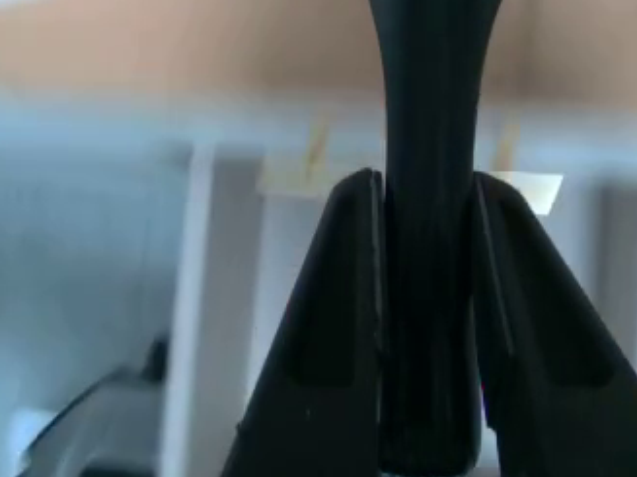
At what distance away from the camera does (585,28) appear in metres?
0.172

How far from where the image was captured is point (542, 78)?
0.570 ft

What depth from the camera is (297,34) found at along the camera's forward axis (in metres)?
0.191

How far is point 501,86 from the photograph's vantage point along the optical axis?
0.580ft

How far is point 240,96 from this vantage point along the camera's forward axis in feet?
0.635

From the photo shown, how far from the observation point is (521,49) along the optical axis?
6.90 inches

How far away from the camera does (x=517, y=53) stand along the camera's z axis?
17.5cm

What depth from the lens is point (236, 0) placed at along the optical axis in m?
0.196
